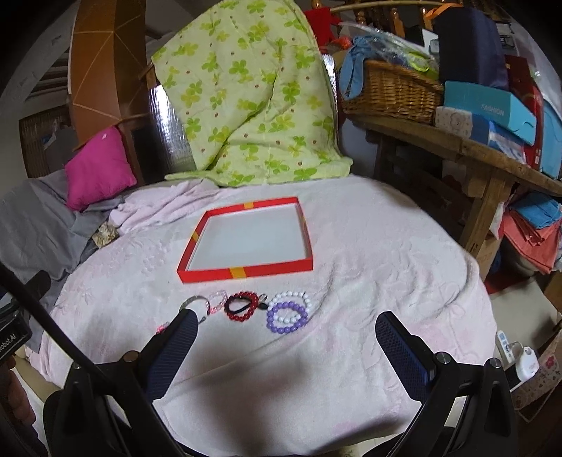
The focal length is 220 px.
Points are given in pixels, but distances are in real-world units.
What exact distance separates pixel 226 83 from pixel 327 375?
1.127 m

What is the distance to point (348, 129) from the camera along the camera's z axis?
1.010m

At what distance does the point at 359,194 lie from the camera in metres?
0.649

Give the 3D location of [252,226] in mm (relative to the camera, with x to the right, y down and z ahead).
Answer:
(-80, -54, 531)

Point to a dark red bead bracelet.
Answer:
[242,304]

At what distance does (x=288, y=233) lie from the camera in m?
0.491

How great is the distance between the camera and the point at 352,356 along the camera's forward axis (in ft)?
0.847

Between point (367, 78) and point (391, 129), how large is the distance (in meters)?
0.208

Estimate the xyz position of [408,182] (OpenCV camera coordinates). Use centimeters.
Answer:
(68.2, -36.2, 101.0)

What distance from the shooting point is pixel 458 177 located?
597 millimetres

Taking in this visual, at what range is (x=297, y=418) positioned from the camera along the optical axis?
20.3 centimetres

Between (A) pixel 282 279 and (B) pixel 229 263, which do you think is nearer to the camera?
(A) pixel 282 279

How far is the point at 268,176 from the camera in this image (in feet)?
2.712

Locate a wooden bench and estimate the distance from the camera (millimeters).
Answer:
(456, 147), 320 millimeters

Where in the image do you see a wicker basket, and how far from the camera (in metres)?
[393,91], 0.528 metres

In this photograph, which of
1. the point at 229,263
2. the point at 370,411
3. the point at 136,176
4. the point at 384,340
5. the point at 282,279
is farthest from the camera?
the point at 136,176

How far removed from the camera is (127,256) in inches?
19.94

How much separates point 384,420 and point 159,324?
38.2cm

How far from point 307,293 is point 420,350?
28.7 cm

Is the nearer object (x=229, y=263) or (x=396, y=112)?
(x=229, y=263)
